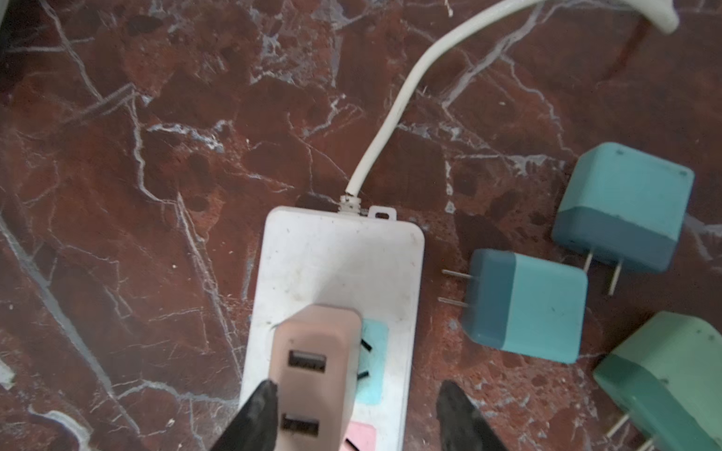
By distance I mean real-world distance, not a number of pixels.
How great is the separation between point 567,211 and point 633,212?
24 millimetres

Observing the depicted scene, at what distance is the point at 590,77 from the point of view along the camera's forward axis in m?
0.175

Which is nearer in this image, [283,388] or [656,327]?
[283,388]

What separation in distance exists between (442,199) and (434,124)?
4.1 cm

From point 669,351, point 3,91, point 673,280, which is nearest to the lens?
point 669,351

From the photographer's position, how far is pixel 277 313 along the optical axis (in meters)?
0.153

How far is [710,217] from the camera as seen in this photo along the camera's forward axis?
0.163 m

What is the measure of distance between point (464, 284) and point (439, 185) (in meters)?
0.052

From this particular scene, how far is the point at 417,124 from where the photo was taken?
18.3 centimetres

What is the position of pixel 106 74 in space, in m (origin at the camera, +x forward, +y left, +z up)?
(0.210, 0.175, 0.097)

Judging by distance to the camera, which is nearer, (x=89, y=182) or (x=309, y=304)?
(x=309, y=304)

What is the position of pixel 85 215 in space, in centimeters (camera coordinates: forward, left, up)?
(20.3, 18.1, 0.6)

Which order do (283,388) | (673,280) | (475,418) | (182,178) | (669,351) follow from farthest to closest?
(182,178), (673,280), (669,351), (283,388), (475,418)

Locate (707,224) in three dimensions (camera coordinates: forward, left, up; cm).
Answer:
(16.3, -17.4, 0.1)

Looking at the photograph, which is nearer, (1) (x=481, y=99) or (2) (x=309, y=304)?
(2) (x=309, y=304)

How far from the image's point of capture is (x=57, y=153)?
0.209 meters

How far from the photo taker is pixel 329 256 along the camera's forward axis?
6.01 inches

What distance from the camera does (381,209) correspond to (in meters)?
0.178

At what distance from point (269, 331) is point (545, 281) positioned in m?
0.129

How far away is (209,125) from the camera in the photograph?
198mm

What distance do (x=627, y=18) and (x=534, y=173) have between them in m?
0.096

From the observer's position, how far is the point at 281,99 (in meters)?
0.194

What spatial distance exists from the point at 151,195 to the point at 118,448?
0.465 ft
